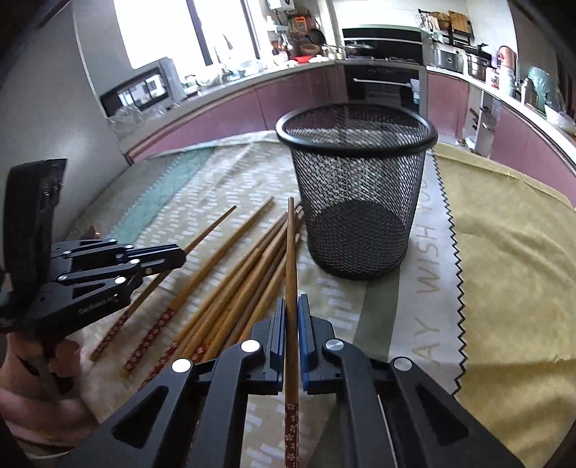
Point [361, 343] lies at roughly 11.8 cm from the camera.
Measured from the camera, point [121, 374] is 12.4 cm away.
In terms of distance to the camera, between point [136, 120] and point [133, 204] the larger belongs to point [136, 120].
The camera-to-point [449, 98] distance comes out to 129.2 cm.
